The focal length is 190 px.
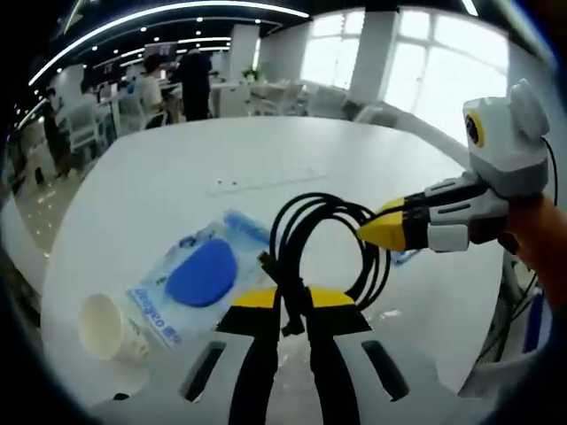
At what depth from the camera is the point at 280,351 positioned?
6.55 inches

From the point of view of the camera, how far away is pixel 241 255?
0.25m

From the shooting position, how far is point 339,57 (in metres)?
2.58

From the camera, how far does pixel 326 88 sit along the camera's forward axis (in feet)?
7.17

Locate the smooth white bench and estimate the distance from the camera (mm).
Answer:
(266, 159), 498 mm

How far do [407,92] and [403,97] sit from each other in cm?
10.3

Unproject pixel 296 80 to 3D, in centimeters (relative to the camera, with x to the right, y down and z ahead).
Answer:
(12.3, -304.7, 377.8)

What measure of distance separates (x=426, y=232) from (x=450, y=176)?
1.06 m

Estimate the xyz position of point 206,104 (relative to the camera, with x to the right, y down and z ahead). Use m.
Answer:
(-1.136, -1.376, 2.081)

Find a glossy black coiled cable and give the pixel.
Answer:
(323,243)

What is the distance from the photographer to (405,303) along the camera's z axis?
0.22 m

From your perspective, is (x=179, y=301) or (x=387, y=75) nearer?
(x=179, y=301)

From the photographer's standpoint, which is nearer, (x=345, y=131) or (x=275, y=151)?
(x=275, y=151)

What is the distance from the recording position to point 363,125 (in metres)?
1.14

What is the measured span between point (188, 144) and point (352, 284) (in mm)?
604

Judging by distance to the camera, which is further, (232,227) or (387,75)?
(387,75)

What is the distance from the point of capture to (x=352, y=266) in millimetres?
272

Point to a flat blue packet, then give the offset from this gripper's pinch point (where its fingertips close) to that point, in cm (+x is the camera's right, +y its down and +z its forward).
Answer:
(199, 274), offset (-11.5, 3.7, 8.6)

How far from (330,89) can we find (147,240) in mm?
2657

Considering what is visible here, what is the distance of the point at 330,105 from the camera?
2264 millimetres
